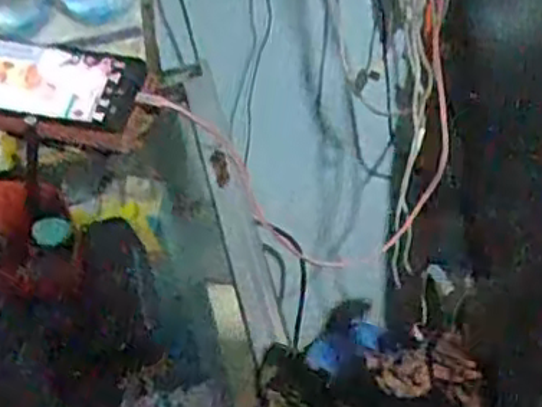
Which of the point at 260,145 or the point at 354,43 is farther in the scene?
the point at 260,145

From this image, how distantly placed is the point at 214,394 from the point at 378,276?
0.608 m

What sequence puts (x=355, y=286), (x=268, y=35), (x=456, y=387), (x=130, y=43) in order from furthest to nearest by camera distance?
(x=355, y=286) > (x=268, y=35) > (x=130, y=43) > (x=456, y=387)

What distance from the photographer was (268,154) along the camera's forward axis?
113.0 cm

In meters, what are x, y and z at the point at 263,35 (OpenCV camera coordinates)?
(-0.007, -0.182, 0.949)

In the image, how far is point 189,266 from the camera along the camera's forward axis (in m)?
0.822

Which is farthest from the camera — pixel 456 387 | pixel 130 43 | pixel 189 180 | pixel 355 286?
pixel 355 286

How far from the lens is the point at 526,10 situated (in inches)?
36.80

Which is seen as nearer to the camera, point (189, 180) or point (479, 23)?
point (189, 180)

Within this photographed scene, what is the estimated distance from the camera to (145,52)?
30.15 inches

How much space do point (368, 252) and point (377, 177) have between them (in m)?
0.163

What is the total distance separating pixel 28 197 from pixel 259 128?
471 mm

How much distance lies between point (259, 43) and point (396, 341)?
2.048 ft

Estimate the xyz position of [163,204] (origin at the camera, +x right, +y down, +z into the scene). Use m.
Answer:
(-0.108, 0.002, 0.876)

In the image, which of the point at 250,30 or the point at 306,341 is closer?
the point at 250,30

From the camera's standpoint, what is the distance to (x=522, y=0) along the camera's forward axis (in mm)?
922

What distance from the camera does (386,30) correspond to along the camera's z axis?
911 millimetres

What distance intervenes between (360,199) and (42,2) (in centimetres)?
55.2

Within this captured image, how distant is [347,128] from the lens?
1063 millimetres

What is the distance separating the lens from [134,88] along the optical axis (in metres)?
0.712

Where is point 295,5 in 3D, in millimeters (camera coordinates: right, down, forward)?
(26, -207, 911)

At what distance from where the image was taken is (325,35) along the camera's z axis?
3.069 feet

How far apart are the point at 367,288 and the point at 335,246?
4.01 inches
